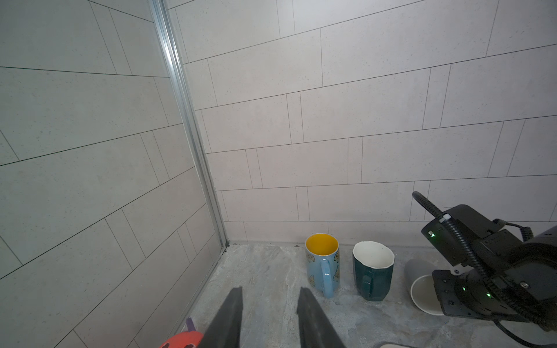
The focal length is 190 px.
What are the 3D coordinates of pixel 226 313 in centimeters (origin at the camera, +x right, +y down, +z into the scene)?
(-1.6, 4.6, 7.4)

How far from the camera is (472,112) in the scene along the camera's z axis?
456 millimetres

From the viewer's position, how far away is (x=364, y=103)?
0.501m

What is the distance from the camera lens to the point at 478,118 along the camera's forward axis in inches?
18.05

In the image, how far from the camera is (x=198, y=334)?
1.236ft

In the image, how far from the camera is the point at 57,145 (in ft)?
1.078

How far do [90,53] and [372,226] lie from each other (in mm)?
814

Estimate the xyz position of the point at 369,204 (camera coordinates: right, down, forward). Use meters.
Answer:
(0.312, 0.057, 0.603)

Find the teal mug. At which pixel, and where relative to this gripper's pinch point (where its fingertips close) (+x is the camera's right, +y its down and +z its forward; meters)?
(373, 271), offset (0.223, 0.121, 0.319)

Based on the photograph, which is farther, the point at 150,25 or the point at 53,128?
the point at 150,25

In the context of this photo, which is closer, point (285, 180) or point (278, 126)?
point (278, 126)

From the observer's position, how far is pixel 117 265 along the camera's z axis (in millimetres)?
409

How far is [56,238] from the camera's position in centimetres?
32.0

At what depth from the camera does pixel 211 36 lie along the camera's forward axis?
0.524 meters

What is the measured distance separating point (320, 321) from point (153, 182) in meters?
0.541

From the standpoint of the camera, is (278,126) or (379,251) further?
(278,126)

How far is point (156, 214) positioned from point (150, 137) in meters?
0.186

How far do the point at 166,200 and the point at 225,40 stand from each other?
0.435 meters
